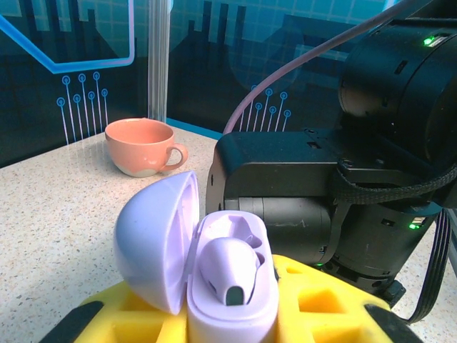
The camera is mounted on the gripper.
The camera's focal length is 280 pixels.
Operator: If both sat the same distance from one lamp, which of the salmon-pink ceramic cup or the lilac earbud at (229, 264) would cast the smaller shadow?
Robot: the lilac earbud
Operator: Turn this photo 90° to the right: does the lilac earbud at (229, 264) end up below or above the salmon-pink ceramic cup?
Robot: below
Operator: Scanning the photo from its left edge to its right, does the centre come before or after the salmon-pink ceramic cup?
Robot: after
Operator: Which word should not go in the gap of 'in real life, the salmon-pink ceramic cup is ___ than the lilac earbud at (229, 264)', bigger or smaller?
Robot: smaller
Operator: For the salmon-pink ceramic cup and the lilac earbud at (229, 264) to be equally far from the camera by moving only the lilac earbud at (229, 264), should the lilac earbud at (229, 264) go toward the camera or away from the camera?
Robot: away from the camera
